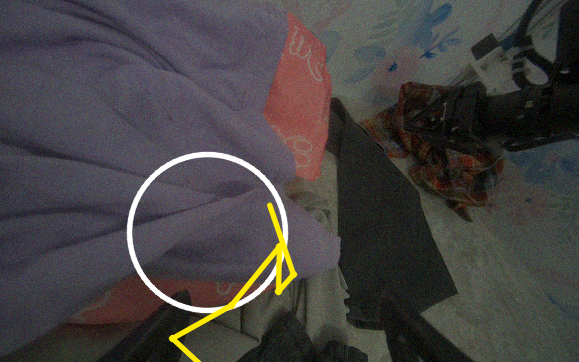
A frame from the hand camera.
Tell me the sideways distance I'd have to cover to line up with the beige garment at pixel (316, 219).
Right by 1.5 inches.
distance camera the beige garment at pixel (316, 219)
9.3 inches.
